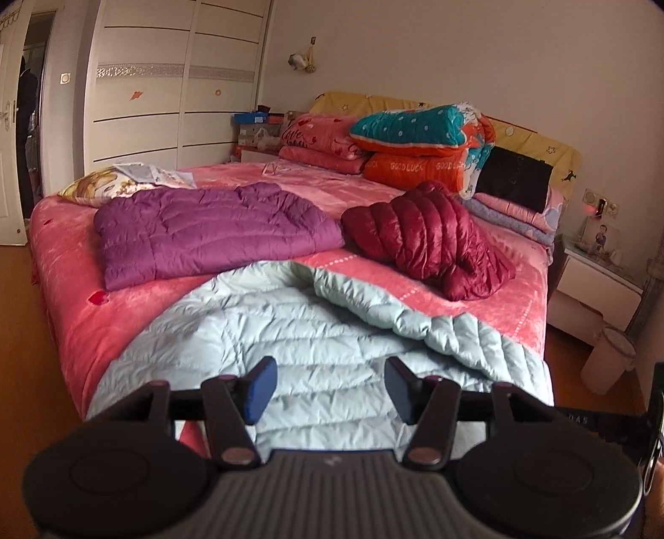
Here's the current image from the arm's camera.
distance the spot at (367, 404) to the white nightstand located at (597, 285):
159.5 centimetres
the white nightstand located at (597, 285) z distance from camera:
120.5 centimetres
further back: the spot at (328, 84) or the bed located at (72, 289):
the spot at (328, 84)
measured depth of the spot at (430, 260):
68.3 centimetres
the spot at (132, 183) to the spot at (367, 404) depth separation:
49.4 centimetres
